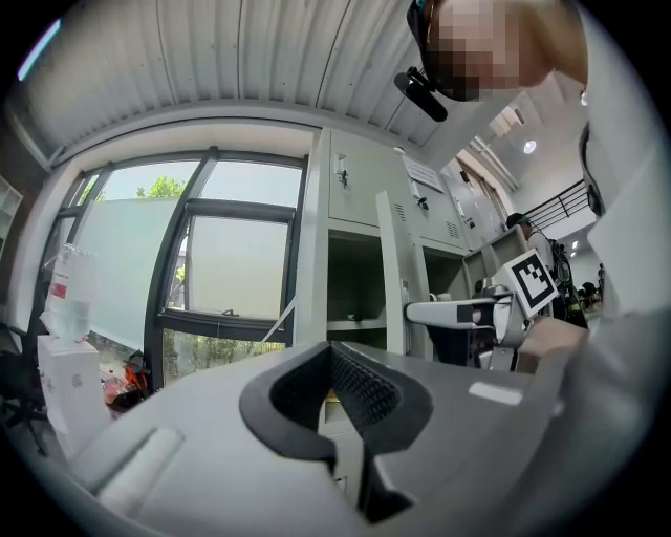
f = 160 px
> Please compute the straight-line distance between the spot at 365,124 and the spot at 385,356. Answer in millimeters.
1900
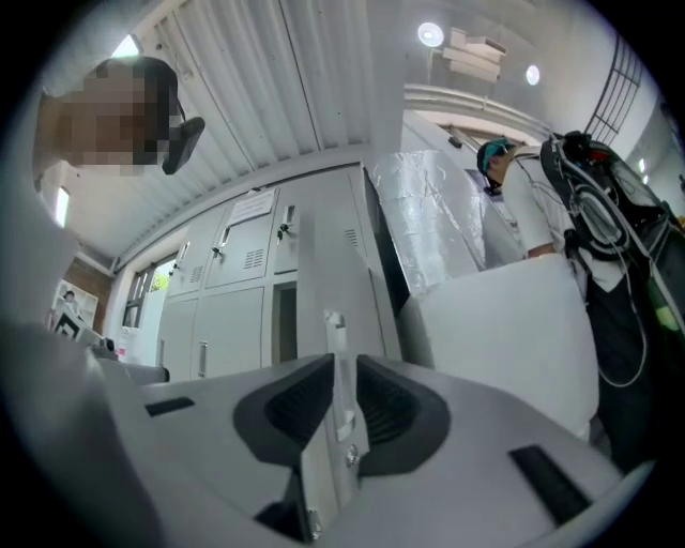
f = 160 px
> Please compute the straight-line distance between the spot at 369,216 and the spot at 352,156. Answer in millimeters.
1253
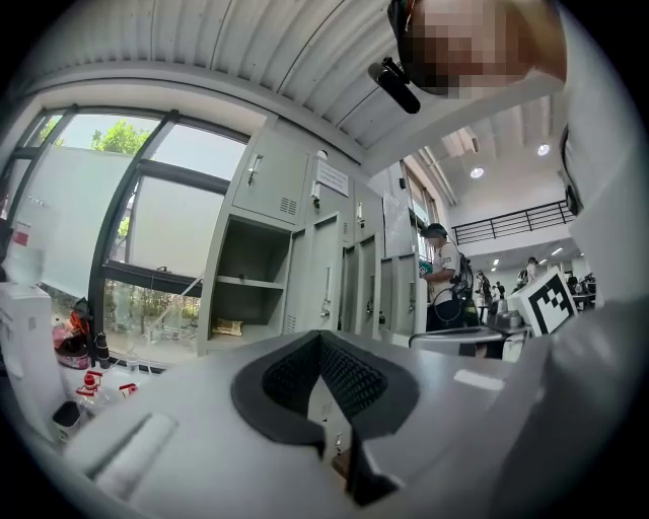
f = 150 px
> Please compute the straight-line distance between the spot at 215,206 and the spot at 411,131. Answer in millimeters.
2026
